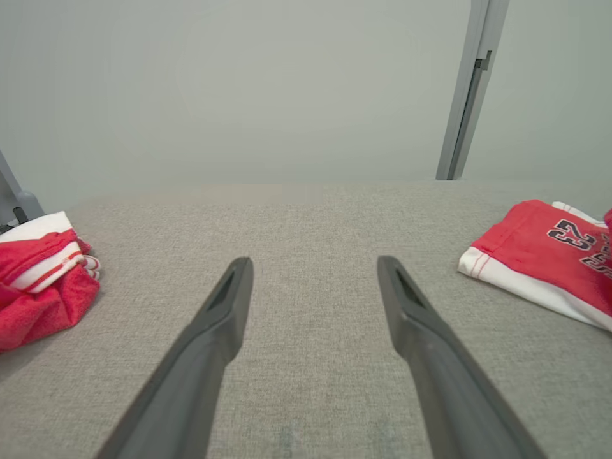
(1) Looking at this photo, what's the depth of the spot at (x=551, y=210), in cm?
Solution: 27.5 centimeters
(2) What's the camera depth reading for the spot at (x=306, y=21), in cm?
Solution: 55.3 centimeters
(3) Estimate the distance between the camera and the spot at (x=313, y=382). I need it in cm.
Solution: 17.6 centimeters
(4) Depth of the spot at (x=426, y=364) from the viewer, in cm?
Solution: 6.7 centimeters
(5) Does the camera see the spot at (x=194, y=24) from a shorter distance than the spot at (x=144, y=173)?
Solution: yes
(6) Not the pixel distance, the real one: how far is the spot at (x=419, y=134) from the spot at (x=426, y=364), in cm?
Solution: 67.2 centimeters
